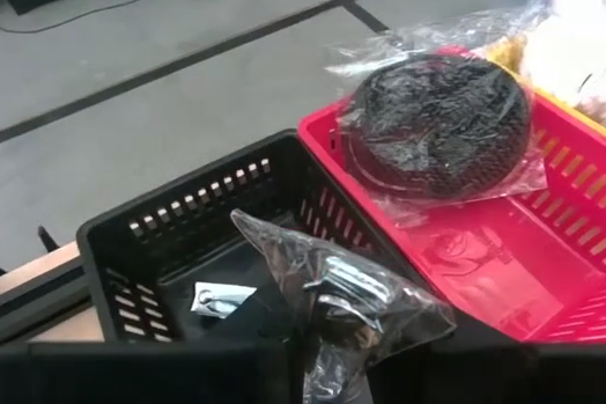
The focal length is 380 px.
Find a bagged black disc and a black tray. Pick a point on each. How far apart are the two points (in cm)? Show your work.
Bagged black disc: at (437, 126), depth: about 18.4 cm
Black tray: at (177, 235), depth: about 19.0 cm
Difference across the image: about 14.1 cm
Depth difference = 19.0 - 18.4 = 0.6 cm
Total distance = sqrt(difference across the image^2 + depth difference^2) = sqrt(14.1^2 + 0.6^2) = 14.1 cm
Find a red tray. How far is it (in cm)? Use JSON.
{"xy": [576, 259], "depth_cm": 19.5}
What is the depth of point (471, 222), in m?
0.21
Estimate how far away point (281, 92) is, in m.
1.55
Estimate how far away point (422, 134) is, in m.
0.19
